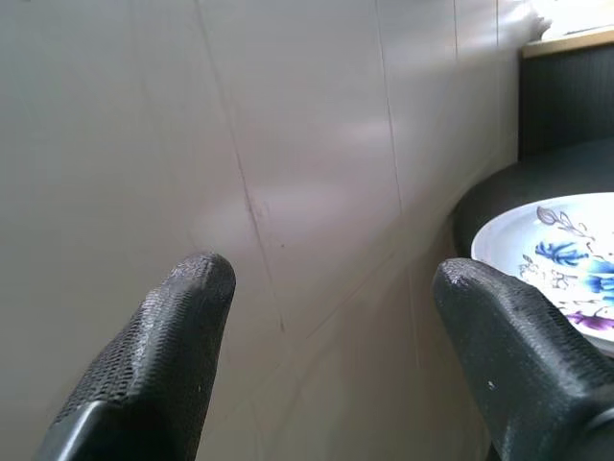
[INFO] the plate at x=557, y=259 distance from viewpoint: 34.0 centimetres
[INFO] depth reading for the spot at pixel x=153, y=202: 19.3 centimetres
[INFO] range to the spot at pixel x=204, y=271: 8.7 centimetres
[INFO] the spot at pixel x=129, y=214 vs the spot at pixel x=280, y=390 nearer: The spot at pixel x=129, y=214
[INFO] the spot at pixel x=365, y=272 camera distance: 37.2 centimetres
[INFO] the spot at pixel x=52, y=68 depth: 15.3 centimetres
